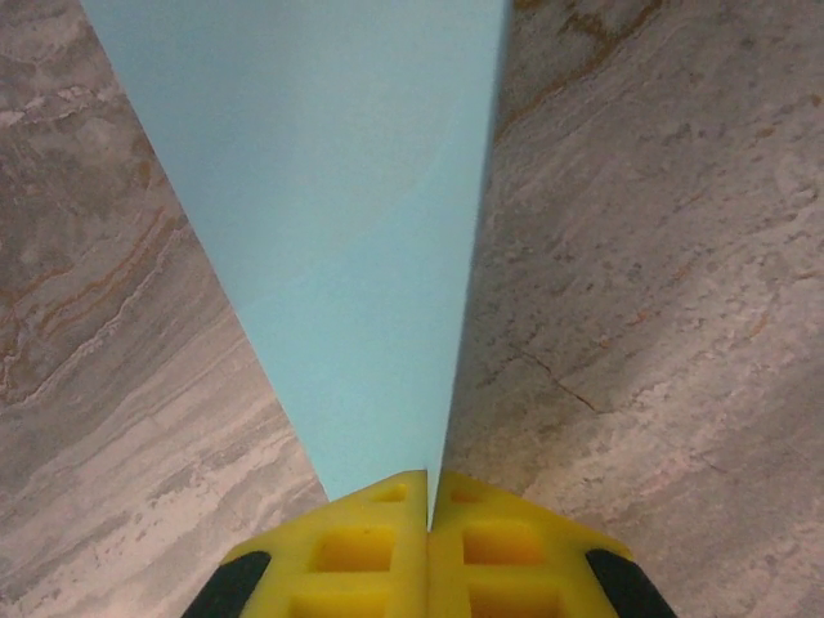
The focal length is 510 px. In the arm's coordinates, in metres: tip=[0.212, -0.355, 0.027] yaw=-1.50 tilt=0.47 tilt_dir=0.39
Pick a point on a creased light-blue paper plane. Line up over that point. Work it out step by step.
Creased light-blue paper plane: pixel (318, 131)
Going straight down, the gripper lands at: (433, 481)
Offset right in the image ≈ -0.023 m
Offset up in the image ≈ 0.071 m
Image right, in the arm's axes = (cos(yaw), sin(yaw)) = (cos(-1.50), sin(-1.50)) = (0.071, -0.997)
Image up, in the arm's axes = (-sin(yaw), cos(yaw)) = (0.997, 0.071)
Move = offset right · image right + offset up · image up = -0.023 · (0.071, -0.997) + 0.071 · (0.997, 0.071) = (0.069, 0.028) m
Target = tip + move = (0.212, -0.355) + (0.069, 0.028) = (0.281, -0.327) m
Length of the move = √(0.069² + 0.028²) = 0.074 m
Lined up already (within 0.02 m)? 0.074 ≥ 0.02, so no
